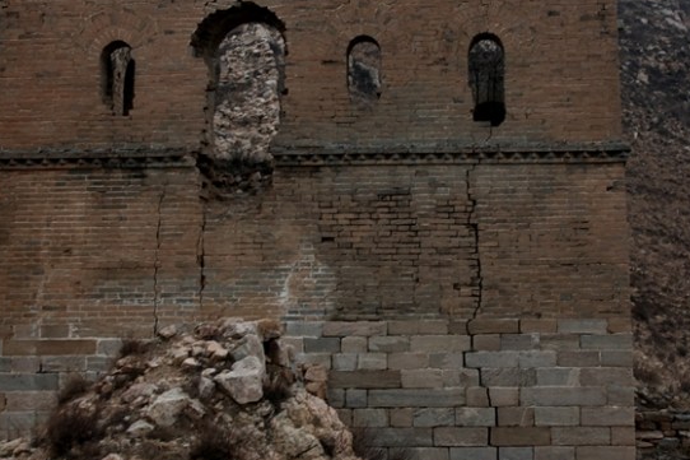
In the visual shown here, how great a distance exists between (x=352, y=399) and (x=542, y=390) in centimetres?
212

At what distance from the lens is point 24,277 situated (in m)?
11.6

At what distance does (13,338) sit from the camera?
11.6 m

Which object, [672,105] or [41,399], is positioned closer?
[41,399]

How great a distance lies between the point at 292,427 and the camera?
977 centimetres

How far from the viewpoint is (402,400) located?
11.0 metres

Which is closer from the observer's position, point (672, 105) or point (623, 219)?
point (623, 219)

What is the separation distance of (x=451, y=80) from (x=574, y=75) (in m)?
1.43

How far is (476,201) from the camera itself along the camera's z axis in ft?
36.6

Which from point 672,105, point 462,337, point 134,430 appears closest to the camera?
point 134,430

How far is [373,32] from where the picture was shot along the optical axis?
11.5 meters

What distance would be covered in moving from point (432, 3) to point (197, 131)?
3.14m

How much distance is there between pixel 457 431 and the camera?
10863 mm

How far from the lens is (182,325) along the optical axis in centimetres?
1133

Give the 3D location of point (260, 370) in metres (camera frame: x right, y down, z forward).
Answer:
(-0.85, 1.41, 10.03)

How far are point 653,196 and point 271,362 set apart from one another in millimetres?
23087

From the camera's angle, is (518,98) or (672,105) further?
(672,105)

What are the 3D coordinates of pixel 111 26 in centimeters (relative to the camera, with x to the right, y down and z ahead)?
(-278, -243, 1190)

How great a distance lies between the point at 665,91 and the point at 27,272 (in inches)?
1244

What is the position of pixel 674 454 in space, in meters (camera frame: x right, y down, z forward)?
(5.08, 3.46, 14.92)

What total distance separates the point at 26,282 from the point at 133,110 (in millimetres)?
2331

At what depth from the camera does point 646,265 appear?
89.5 feet

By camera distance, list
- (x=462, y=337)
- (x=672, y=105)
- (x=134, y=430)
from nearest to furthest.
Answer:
(x=134, y=430), (x=462, y=337), (x=672, y=105)
